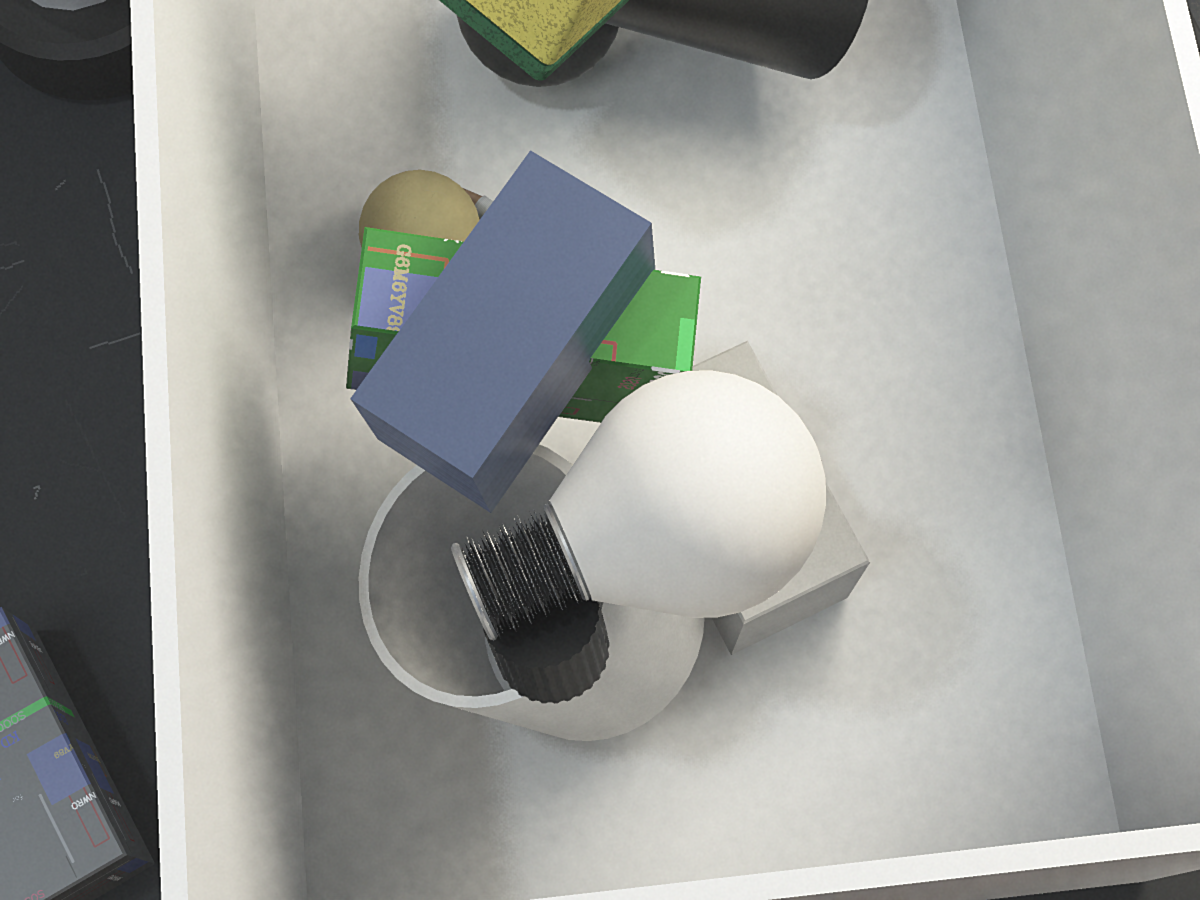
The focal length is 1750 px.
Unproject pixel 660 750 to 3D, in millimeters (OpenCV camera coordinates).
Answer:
(19, 93, 543)

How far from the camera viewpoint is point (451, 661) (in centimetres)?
51.0

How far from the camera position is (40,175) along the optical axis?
605 millimetres

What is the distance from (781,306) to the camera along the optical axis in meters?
0.588

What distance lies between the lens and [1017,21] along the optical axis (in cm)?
55.5

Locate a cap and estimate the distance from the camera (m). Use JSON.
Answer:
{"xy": [553, 650], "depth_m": 0.420}

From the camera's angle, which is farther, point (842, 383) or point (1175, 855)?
point (842, 383)

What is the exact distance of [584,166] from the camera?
1.981 feet

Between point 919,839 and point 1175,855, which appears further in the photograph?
point 919,839

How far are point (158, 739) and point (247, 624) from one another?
0.323ft

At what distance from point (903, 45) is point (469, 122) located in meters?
0.156

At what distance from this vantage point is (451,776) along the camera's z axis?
0.541 m

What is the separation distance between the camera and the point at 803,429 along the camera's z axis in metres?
0.410

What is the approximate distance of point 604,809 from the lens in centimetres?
53.8

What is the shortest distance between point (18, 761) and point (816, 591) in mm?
238

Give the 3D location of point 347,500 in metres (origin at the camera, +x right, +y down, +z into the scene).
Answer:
(-0.082, 0.016, 0.567)

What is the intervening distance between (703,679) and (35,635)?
21.1cm

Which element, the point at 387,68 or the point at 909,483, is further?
the point at 387,68
